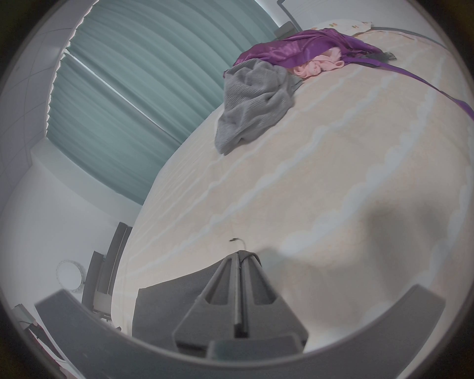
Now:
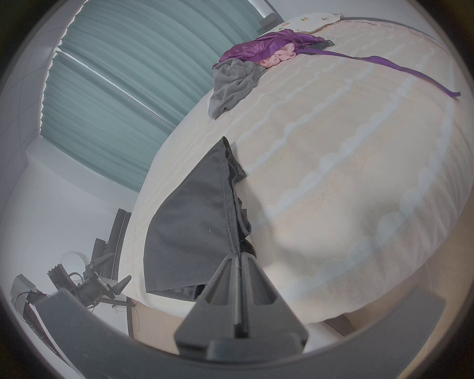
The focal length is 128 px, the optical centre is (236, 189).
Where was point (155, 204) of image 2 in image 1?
[144, 261]
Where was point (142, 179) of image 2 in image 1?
[145, 194]
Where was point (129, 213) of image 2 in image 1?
[130, 227]
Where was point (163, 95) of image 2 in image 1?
[169, 108]
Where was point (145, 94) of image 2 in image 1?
[150, 106]
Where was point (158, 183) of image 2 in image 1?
[150, 225]
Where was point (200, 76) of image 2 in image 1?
[209, 89]
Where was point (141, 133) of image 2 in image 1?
[145, 147]
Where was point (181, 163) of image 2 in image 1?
[174, 217]
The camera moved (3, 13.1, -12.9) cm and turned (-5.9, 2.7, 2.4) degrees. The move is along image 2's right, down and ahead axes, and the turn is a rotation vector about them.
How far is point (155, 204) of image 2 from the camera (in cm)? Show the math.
Match in image 1: (144, 261)
Lens distortion: too large to triangulate
Estimated depth ~ 42.6 cm
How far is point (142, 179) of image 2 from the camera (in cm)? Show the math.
Match in image 1: (145, 194)
Lens distortion: too large to triangulate
Estimated depth ~ 201.6 cm
